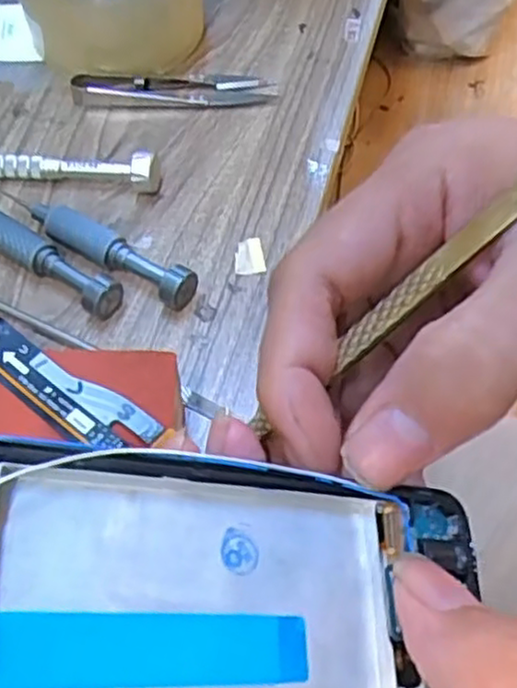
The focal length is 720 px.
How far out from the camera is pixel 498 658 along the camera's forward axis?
11.8 cm

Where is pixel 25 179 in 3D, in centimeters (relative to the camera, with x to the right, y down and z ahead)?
(-11.2, -7.9, 35.1)

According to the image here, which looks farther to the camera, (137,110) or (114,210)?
(137,110)

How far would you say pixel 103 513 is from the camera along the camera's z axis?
0.132 metres

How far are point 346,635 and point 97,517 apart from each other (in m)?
0.057

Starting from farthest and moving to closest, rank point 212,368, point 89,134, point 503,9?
point 503,9 > point 89,134 > point 212,368

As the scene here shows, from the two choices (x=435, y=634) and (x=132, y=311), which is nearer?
(x=435, y=634)

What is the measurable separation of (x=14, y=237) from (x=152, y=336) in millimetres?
77

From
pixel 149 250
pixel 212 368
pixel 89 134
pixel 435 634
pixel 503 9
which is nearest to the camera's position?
pixel 435 634

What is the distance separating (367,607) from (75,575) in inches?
2.43

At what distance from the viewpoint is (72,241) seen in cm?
32.5

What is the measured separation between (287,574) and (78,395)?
125 millimetres

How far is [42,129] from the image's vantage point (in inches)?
14.80

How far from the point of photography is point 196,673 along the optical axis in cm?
12.8

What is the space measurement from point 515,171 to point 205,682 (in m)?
0.134

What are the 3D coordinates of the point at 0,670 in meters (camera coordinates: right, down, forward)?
(-0.042, 0.053, 0.114)

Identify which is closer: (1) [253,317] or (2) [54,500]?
(2) [54,500]

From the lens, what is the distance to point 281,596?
142 millimetres

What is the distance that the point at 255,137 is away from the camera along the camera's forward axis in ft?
1.222

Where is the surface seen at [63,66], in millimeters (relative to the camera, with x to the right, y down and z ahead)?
(-105, -148, 397)

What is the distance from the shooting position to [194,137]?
375mm

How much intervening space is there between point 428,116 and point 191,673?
1587mm

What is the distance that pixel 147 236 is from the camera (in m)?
0.337
